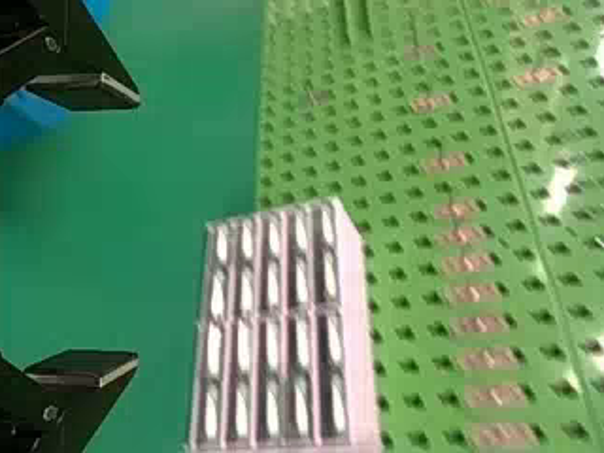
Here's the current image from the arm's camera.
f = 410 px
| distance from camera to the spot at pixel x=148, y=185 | 0.557m |
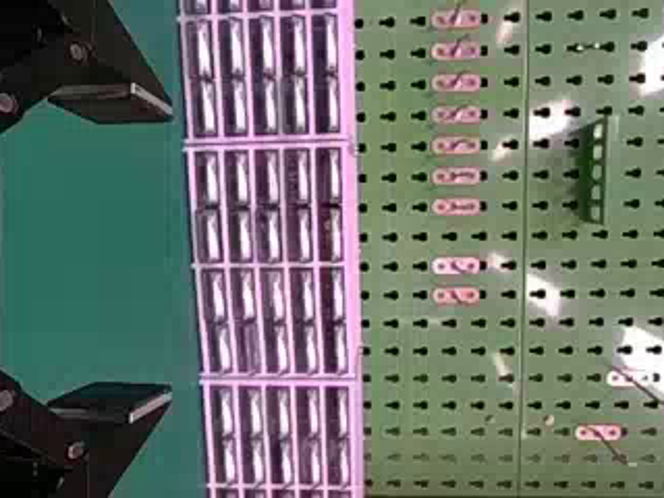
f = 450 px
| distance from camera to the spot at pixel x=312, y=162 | 0.601m |
